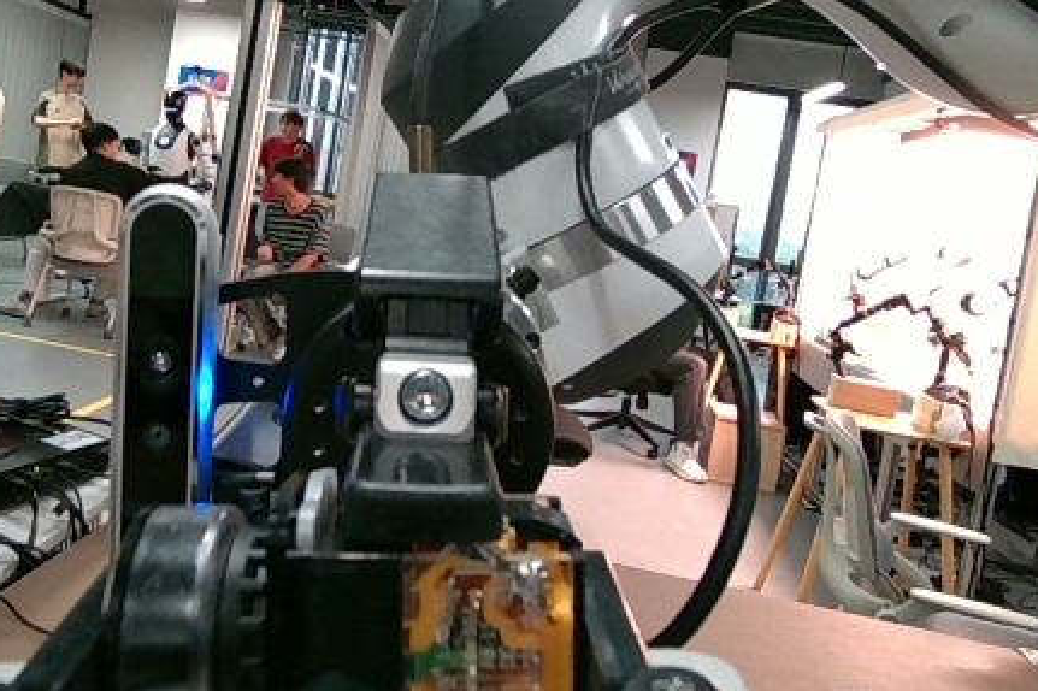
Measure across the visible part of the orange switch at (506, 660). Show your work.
Real span ≈ 2.3 cm
Edges: (405, 660), (574, 660)
Span in pixels = 574 - 405 = 169 px
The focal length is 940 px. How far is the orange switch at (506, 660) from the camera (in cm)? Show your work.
Depth = focal length × real span / span in pixels = 940 × 2.3 / 169 = 12.8 cm
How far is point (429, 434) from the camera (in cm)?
15.0
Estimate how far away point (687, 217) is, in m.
0.397
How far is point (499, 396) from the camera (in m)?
0.175
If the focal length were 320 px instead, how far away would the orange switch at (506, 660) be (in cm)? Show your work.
Depth = focal length × real span / span in pixels = 320 × 2.3 / 169 = 4.4 cm
